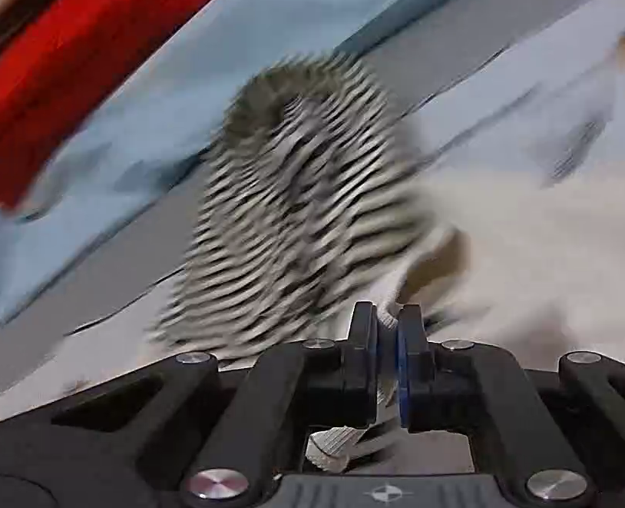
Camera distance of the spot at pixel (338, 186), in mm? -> 413
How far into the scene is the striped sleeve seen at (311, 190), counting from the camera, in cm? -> 43.8
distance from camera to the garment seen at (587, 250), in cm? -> 28.1
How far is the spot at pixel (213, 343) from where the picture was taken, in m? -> 0.459
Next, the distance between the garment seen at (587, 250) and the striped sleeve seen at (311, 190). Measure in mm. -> 221
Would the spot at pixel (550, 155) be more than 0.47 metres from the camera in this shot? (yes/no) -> No
